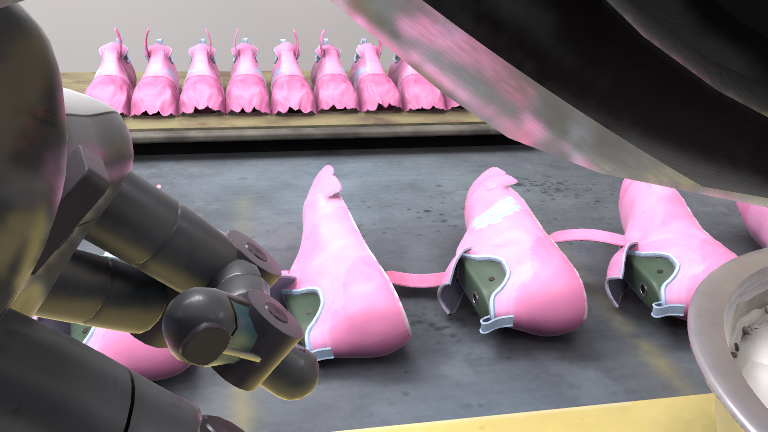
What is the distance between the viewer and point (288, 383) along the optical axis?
24.7cm

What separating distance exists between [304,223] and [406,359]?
0.152 m

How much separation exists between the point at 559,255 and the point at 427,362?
0.132m

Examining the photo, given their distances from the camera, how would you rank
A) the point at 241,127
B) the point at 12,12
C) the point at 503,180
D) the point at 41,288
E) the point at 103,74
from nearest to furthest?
the point at 12,12
the point at 41,288
the point at 503,180
the point at 241,127
the point at 103,74

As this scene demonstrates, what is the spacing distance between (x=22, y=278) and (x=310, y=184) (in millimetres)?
782

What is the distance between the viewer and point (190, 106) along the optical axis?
1.001 metres

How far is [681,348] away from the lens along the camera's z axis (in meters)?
0.564

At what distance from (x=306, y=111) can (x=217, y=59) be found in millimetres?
1265

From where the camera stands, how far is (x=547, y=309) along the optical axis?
541 mm

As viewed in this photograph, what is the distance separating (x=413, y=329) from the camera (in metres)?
0.577

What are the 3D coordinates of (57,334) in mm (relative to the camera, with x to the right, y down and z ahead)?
(-61, 22, 137)

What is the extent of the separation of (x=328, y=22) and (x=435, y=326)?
1.768m

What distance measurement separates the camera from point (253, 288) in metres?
0.207

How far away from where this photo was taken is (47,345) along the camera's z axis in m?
0.131

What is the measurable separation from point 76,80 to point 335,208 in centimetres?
76.8

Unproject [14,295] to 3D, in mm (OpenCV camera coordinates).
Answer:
(-49, 10, 96)

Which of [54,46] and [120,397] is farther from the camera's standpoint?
[54,46]

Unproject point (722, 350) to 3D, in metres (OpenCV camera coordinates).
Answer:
(0.148, 0.059, 0.321)

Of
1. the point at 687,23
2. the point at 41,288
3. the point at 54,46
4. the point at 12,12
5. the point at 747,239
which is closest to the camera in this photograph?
the point at 687,23

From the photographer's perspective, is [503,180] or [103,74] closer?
[503,180]

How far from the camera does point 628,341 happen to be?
1.873 ft

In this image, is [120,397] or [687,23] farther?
[120,397]

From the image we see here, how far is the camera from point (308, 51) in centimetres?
222.7
